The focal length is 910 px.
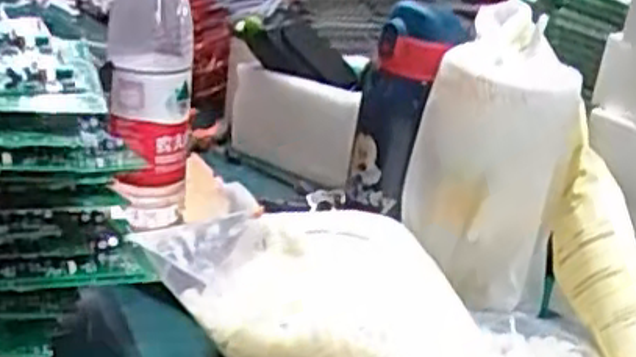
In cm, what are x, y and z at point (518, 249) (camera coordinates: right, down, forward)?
(14.4, 5.1, 64.9)

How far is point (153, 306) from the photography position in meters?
0.640

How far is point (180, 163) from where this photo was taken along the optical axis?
760mm

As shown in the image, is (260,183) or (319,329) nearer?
(319,329)

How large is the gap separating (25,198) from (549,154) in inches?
13.62

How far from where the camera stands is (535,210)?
0.642m

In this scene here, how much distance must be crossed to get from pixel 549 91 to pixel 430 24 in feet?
0.558

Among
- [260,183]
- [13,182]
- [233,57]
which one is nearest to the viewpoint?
[13,182]

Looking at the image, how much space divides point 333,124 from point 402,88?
0.890ft

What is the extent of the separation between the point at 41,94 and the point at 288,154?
0.468m

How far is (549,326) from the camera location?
65.1 cm

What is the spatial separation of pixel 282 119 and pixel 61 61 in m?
0.399

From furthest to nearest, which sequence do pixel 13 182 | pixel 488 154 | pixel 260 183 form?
pixel 260 183, pixel 488 154, pixel 13 182

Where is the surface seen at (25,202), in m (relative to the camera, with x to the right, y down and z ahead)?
(-0.172, 0.014, 0.538)

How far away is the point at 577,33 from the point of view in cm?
102.3

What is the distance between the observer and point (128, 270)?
0.560m

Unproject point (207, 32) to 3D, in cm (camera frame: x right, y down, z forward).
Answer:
(-15.7, -20.7, 128.7)

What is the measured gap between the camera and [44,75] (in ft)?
1.859

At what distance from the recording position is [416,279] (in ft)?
1.822

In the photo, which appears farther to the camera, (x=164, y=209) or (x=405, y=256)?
(x=164, y=209)

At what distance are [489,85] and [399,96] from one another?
4.61 inches

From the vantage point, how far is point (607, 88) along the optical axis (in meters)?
0.664

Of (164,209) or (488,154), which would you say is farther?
(164,209)
